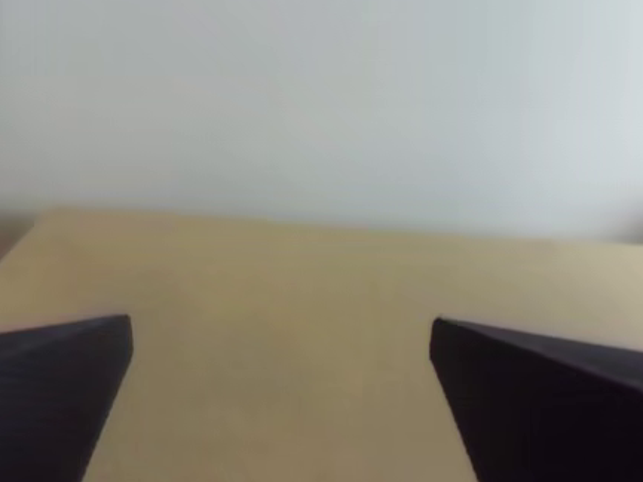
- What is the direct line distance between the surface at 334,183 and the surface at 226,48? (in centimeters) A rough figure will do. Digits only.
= 23
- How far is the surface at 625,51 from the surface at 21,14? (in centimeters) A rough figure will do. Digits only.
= 85
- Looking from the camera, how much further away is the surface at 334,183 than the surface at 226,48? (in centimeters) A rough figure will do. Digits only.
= 9
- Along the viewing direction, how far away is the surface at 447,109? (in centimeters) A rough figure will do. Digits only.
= 64
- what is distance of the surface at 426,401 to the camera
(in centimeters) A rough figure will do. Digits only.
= 35
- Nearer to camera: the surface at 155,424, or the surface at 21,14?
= surface at 155,424
